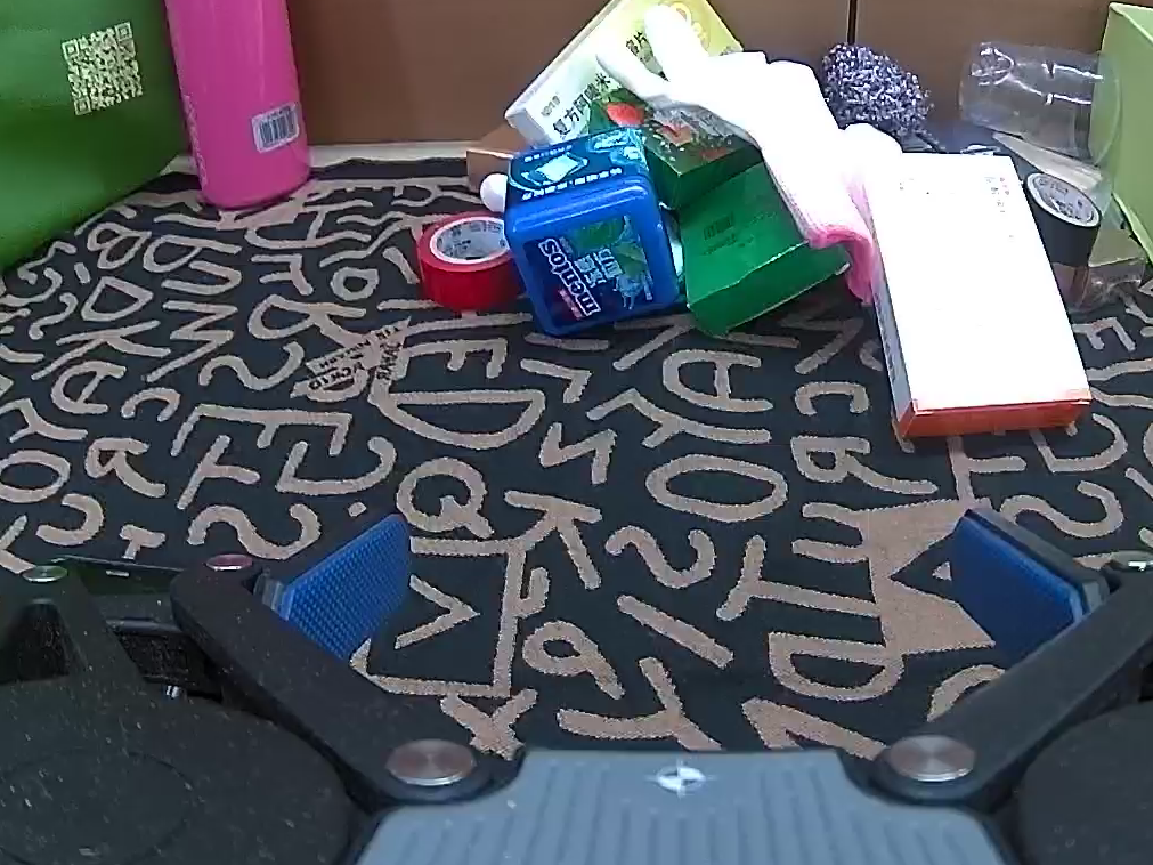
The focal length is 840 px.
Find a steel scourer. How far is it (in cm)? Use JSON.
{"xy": [876, 85], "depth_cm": 38.7}
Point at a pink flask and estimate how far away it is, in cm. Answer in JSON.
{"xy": [229, 16], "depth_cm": 35.1}
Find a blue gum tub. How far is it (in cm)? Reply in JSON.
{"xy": [589, 250], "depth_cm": 28.8}
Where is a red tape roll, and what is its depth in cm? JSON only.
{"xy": [465, 261], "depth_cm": 31.9}
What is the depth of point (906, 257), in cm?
29.1
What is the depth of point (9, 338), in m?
0.297
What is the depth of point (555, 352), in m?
0.304
